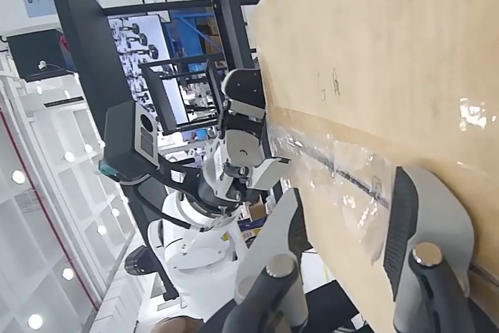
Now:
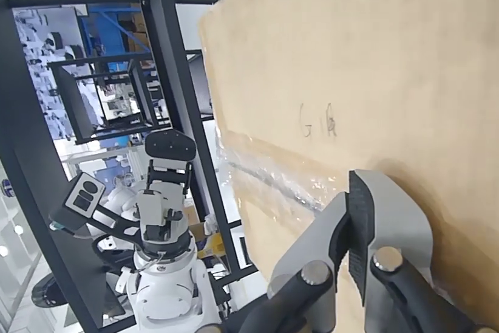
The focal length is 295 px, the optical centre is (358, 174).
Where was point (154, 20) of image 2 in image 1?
[224, 23]
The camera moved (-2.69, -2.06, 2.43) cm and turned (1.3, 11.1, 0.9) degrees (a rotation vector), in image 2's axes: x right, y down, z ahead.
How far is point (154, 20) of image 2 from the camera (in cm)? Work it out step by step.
Match in image 1: (224, 23)
Lens distortion: too large to triangulate
Estimated depth ≈ 76.8 cm
